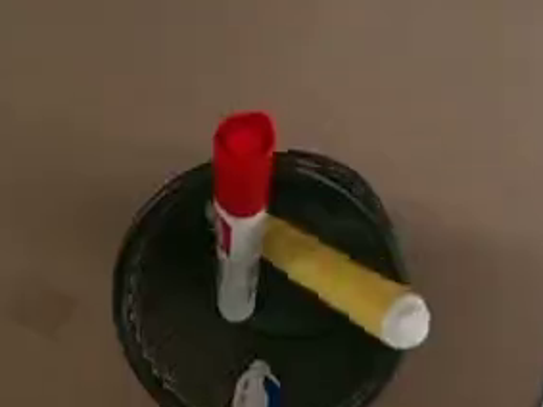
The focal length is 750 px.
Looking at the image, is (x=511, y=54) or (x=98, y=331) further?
(x=98, y=331)

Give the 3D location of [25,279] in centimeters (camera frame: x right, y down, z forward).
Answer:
(-10.8, 3.4, 32.9)

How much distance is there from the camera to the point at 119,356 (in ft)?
1.071

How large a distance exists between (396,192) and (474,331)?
0.219 ft

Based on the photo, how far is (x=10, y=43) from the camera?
320mm

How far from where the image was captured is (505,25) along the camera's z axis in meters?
0.293

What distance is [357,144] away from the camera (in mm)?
304

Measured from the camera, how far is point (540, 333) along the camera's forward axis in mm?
300

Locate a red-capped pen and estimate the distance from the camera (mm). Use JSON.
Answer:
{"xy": [242, 214], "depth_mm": 218}

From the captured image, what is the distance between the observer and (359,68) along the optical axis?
30.2 cm

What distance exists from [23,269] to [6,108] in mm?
69

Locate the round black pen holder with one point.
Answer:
[261, 302]

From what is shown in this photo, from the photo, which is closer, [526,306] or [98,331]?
[526,306]

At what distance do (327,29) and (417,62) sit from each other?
0.124 feet

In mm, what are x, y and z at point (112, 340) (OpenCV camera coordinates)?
(-70, 61, 326)

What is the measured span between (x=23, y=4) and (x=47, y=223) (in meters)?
0.090

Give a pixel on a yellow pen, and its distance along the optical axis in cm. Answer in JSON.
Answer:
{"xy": [336, 281], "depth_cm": 22.0}

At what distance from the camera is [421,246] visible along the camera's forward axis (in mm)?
304

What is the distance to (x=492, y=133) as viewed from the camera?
0.974 feet

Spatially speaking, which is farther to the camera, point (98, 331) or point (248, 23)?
point (98, 331)
